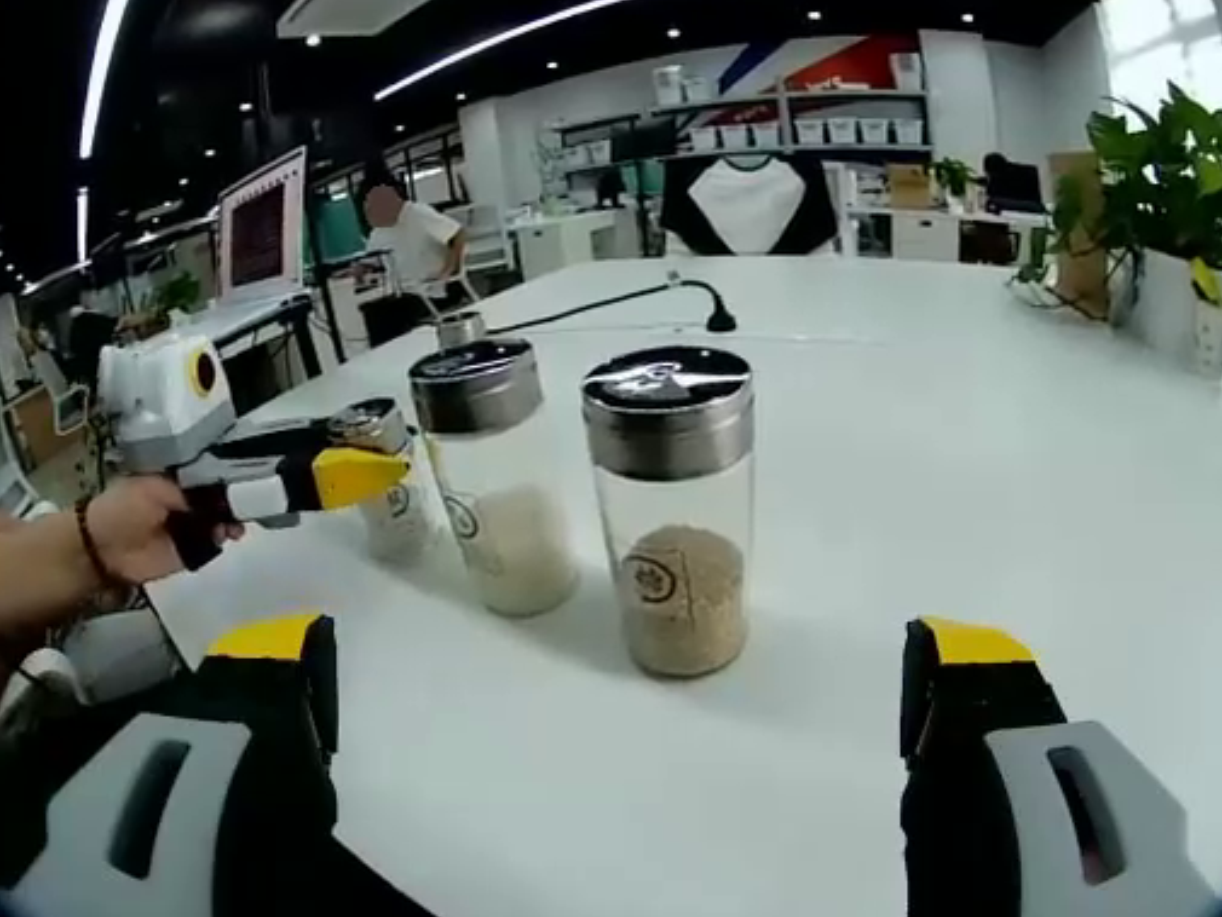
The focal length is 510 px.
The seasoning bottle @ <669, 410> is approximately 5 centimeters in width.
